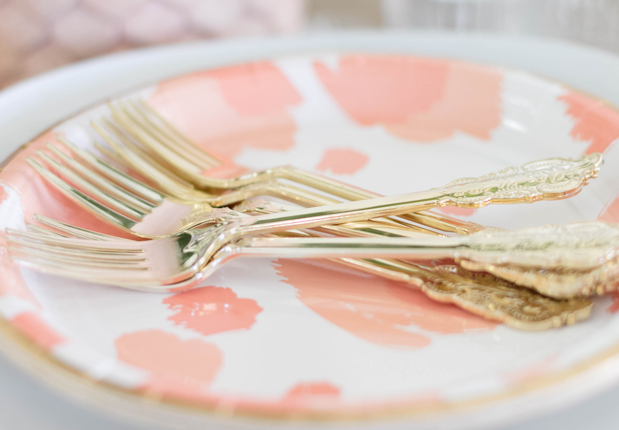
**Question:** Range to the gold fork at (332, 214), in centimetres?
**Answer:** 21.3 centimeters

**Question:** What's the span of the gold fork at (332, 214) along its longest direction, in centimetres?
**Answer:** 16.8 centimeters

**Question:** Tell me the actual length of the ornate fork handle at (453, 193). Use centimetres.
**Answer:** 11.2 centimeters

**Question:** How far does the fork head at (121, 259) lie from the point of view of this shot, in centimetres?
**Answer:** 20.6 centimeters

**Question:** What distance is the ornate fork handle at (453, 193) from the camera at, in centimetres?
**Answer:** 21.7 centimeters

